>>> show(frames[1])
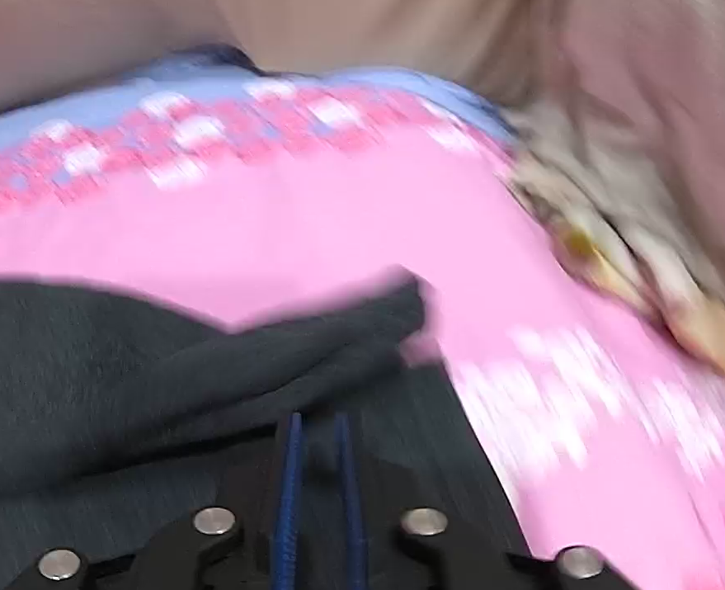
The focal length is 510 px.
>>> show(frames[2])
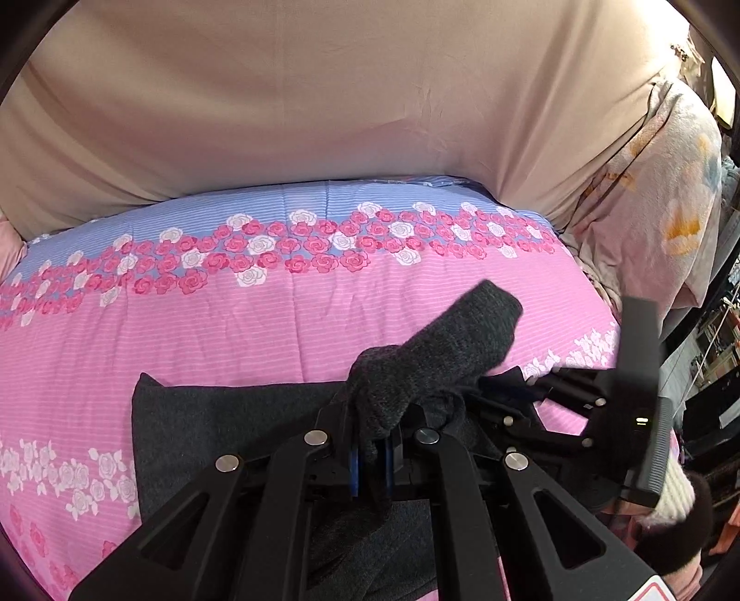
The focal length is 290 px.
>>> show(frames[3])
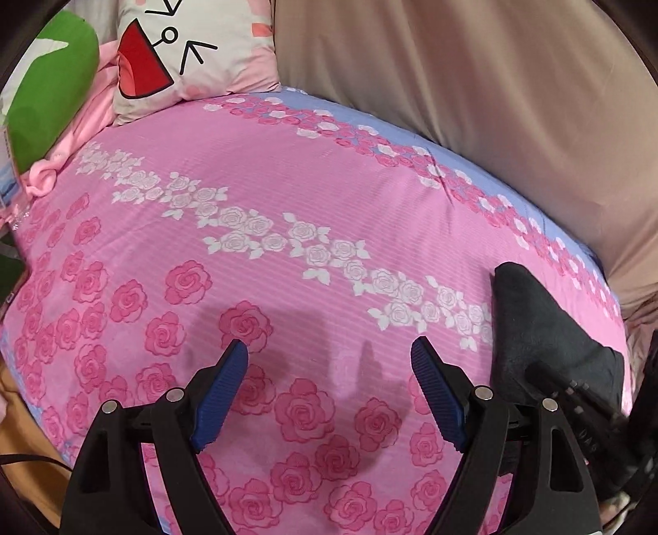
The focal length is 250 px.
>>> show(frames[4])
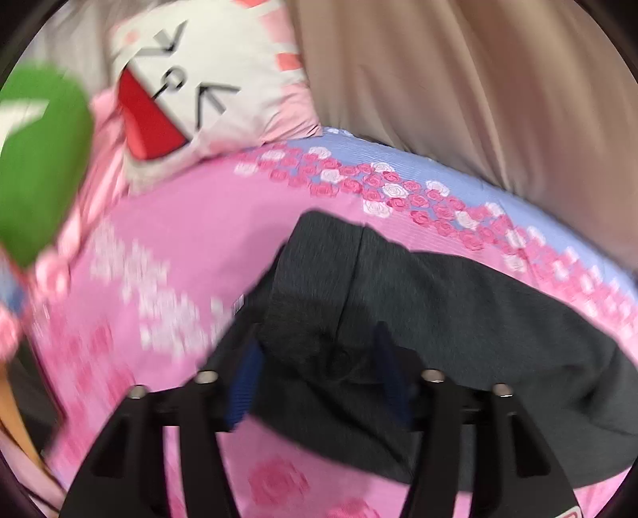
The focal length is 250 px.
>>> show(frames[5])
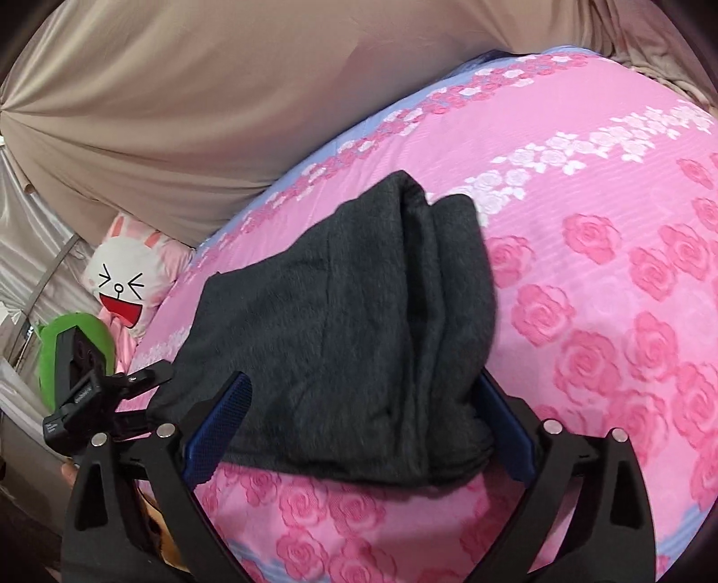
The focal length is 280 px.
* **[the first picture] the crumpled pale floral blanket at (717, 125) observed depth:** 208 millimetres
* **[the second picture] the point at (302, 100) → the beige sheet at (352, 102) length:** 62 millimetres
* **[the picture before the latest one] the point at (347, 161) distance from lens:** 395 millimetres
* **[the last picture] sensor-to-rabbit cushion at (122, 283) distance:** 636 millimetres
